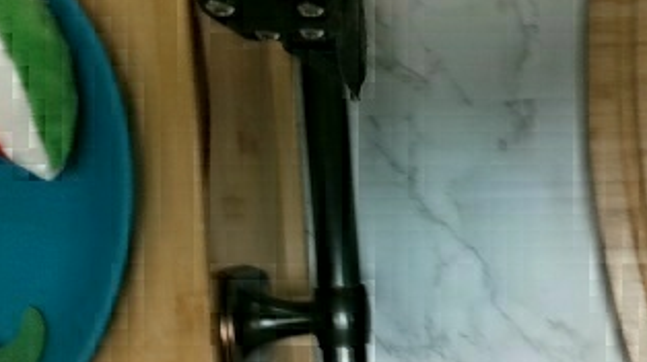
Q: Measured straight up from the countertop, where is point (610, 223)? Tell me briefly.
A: Its height is 15 millimeters.
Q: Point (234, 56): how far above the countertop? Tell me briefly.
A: Its height is 73 millimeters.
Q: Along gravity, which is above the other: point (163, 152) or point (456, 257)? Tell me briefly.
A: It's point (163, 152).
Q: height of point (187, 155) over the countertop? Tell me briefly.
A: It's 130 millimeters up.
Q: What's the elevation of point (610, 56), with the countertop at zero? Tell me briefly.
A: It's 16 millimeters up.
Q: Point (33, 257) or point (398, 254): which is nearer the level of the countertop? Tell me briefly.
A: Point (398, 254) is lower.
